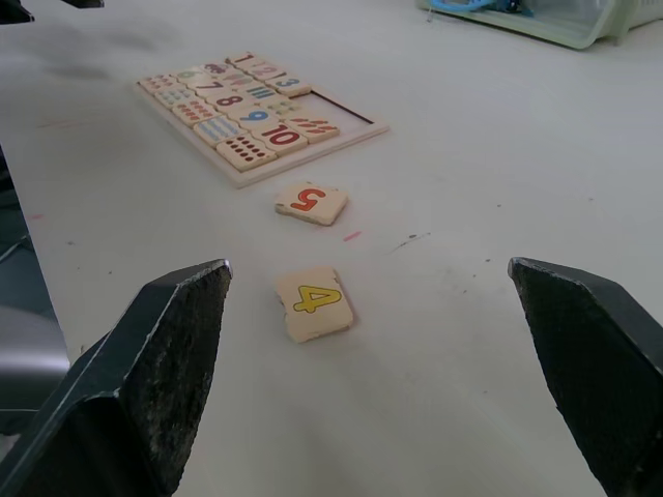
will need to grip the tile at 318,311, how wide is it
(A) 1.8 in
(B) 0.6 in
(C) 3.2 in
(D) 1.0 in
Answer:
D
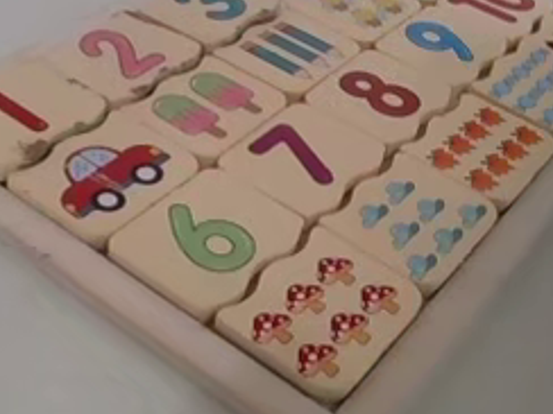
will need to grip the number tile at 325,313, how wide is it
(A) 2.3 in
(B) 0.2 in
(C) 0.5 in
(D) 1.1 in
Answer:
D
